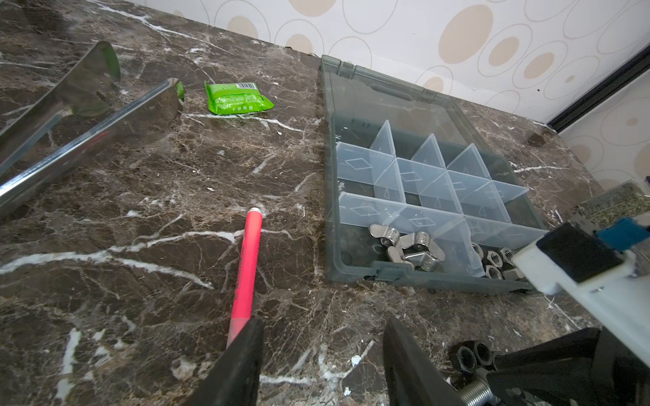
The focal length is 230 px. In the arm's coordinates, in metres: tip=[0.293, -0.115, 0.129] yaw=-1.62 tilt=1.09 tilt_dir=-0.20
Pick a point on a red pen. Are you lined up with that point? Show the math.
Red pen: pixel (242, 303)
Where the gripper would land, going straight down: (277, 353)
Offset right in the picture: about -0.035 m
Offset up in the picture: about 0.032 m
Picture right, in the arm's axes = (cos(yaw), sin(yaw)) = (cos(-1.62), sin(-1.62)) = (-0.049, -0.999)
Picture up, in the arm's axes = (-sin(yaw), cos(yaw)) = (0.999, -0.049)
Move = offset right * picture right + offset up * picture up = -0.035 * (-0.049, -0.999) + 0.032 * (0.999, -0.049) = (0.034, 0.033) m
Goal = tip + move = (0.293, -0.115) + (0.034, 0.033) = (0.327, -0.082) m
Length of the move = sqrt(0.034^2 + 0.033^2) = 0.047 m
Lined up (within 0.02 m)? 0.047 >= 0.02, so no
